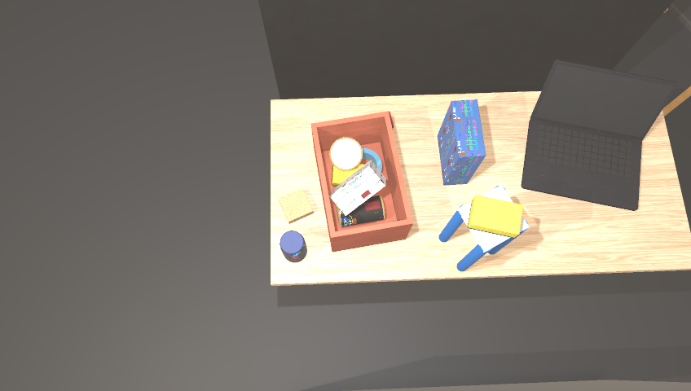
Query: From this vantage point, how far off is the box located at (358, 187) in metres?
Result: 1.36 m
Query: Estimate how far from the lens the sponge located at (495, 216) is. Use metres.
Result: 1.21 m
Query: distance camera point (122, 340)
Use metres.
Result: 2.08 m
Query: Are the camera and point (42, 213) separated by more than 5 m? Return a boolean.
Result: false
